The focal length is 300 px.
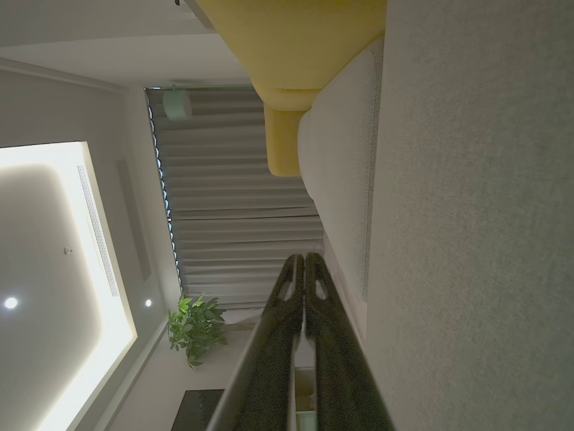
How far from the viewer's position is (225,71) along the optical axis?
267.7 cm

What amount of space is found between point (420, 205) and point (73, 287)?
3018mm

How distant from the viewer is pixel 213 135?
3.649 meters

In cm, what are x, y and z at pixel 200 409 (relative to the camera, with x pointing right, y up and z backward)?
(-80.2, -178.1, -258.6)

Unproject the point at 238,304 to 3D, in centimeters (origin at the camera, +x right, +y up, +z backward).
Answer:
(-70.0, -129.5, -423.4)

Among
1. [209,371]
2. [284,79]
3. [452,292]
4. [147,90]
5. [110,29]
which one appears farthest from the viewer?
[147,90]

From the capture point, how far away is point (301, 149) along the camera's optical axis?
236.1cm

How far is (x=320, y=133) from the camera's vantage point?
1074 mm

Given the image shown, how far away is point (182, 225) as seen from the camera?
394.9 cm

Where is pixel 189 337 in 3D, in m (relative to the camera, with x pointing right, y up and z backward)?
(-1.088, -1.364, -3.245)

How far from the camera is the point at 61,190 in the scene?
2.480 m

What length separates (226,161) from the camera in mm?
3722

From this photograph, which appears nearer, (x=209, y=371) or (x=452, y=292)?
(x=452, y=292)

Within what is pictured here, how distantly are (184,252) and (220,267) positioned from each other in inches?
20.67

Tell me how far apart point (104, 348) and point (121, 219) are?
1.348 metres

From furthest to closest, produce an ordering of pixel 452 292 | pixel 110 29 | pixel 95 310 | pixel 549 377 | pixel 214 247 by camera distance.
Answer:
pixel 214 247 → pixel 95 310 → pixel 110 29 → pixel 452 292 → pixel 549 377

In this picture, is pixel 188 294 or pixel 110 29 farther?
pixel 188 294

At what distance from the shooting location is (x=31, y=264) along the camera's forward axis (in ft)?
6.910

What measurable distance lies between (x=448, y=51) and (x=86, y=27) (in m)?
2.048

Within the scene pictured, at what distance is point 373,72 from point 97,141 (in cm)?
321.3

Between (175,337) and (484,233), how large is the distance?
3750 mm

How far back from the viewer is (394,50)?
314 millimetres

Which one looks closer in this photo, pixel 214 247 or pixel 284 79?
pixel 284 79
